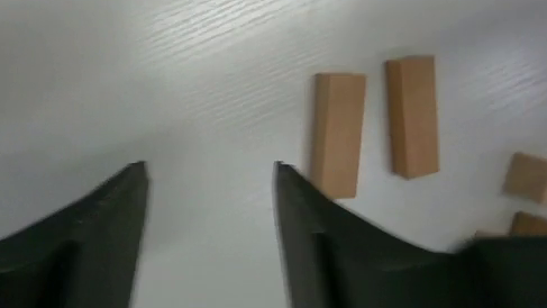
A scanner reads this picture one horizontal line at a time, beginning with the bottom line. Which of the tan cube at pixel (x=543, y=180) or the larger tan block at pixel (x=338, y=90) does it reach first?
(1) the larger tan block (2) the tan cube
2
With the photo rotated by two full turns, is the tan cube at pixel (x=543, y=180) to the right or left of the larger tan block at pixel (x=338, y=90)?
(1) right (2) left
1
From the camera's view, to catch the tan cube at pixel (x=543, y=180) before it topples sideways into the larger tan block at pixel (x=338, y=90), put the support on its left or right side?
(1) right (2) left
2
